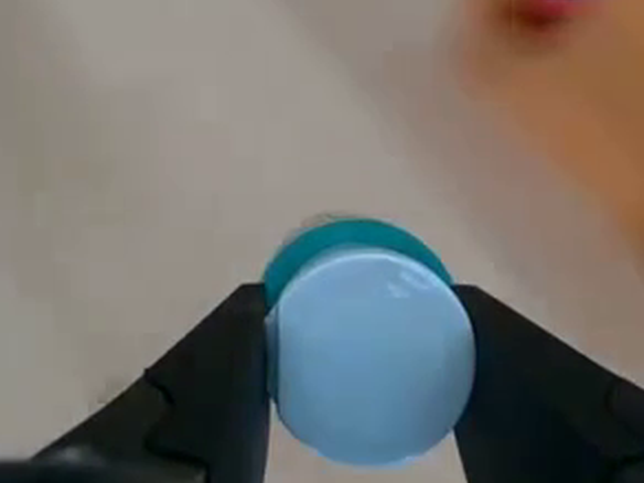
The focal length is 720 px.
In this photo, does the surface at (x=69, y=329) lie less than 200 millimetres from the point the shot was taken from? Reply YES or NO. NO
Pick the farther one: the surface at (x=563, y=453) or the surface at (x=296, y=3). surface at (x=296, y=3)
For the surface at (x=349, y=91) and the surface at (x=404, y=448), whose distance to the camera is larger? surface at (x=349, y=91)
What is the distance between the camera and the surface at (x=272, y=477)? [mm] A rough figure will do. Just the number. 341
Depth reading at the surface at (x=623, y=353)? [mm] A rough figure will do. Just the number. 363
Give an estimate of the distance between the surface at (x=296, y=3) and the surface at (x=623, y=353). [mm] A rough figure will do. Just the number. 244
